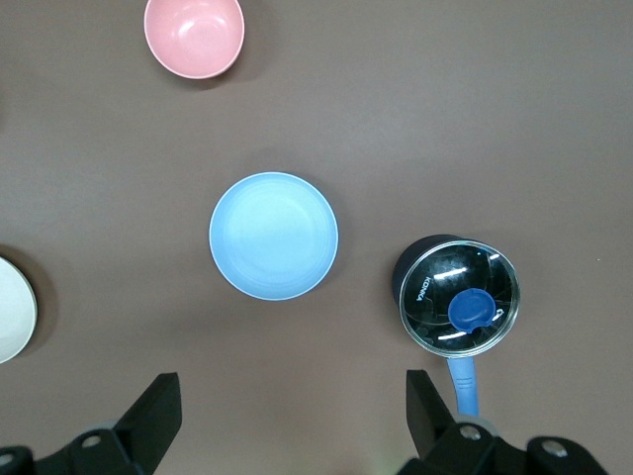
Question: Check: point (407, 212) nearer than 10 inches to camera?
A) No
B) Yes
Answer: A) No

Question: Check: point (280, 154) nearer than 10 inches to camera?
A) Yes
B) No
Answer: B) No

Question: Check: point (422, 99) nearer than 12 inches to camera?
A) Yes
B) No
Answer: B) No

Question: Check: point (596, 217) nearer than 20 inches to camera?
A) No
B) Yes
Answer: A) No

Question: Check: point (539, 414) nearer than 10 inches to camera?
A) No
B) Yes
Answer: A) No

